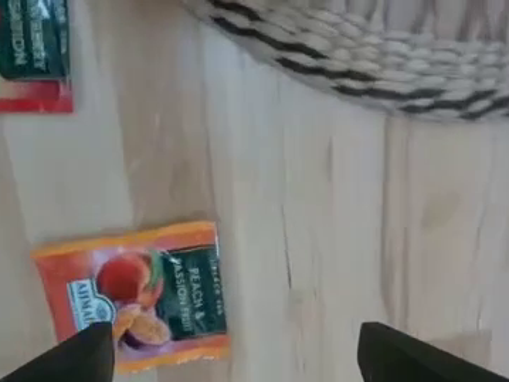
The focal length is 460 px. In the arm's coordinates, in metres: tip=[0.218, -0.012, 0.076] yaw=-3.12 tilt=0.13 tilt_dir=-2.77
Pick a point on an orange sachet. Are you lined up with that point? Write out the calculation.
Orange sachet: pixel (150, 290)
Where the gripper would land: (191, 235)
Offset right in the picture ≈ -0.018 m
Offset up in the picture ≈ -0.024 m
Picture right, in the arm's axes = (cos(yaw), sin(yaw)) = (cos(-3.12), sin(-3.12)) = (-1.000, -0.022)
Picture up, in the arm's axes = (-sin(yaw), cos(yaw)) = (0.022, -1.000)
Move = offset right * picture right + offset up * picture up = -0.018 * (-1.000, -0.022) + (-0.024) * (0.022, -1.000) = (0.017, 0.024) m
New position = tip + move = (0.218, -0.012) + (0.017, 0.024) = (0.235, 0.012) m
Distance to move = sqrt(0.017^2 + 0.024^2) = 0.029 m
Lined up (within 0.02 m)? 0.029 >= 0.02, so no
